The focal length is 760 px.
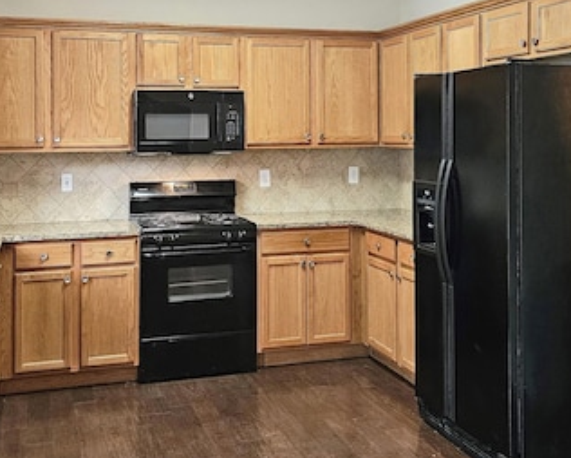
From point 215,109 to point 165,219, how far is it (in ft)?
2.59

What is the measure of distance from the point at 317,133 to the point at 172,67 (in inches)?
43.1

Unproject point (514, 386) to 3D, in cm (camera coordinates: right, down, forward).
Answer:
(95, 65, 327)

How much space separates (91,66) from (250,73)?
105cm

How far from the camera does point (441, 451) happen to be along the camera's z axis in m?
3.70

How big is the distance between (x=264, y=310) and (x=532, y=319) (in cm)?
203

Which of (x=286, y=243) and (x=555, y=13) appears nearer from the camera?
(x=555, y=13)

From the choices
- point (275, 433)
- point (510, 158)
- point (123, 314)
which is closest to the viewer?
point (510, 158)

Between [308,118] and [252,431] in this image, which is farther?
[308,118]

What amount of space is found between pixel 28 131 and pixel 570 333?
326cm

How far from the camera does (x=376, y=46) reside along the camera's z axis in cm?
531

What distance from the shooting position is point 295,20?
210 inches

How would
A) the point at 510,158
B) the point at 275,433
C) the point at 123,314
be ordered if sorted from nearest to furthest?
the point at 510,158, the point at 275,433, the point at 123,314

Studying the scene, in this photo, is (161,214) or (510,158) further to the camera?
(161,214)

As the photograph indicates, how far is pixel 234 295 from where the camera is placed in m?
4.81

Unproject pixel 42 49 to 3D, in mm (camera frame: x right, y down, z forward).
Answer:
(-1507, -1109, 4584)

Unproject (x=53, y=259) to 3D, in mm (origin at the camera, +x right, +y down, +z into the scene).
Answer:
(-1344, 169, 4423)

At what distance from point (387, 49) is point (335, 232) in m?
1.34

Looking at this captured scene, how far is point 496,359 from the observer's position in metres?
3.36

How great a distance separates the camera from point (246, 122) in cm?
503

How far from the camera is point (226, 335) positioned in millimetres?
4819

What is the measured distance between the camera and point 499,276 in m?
3.29

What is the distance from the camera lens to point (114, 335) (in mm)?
4602
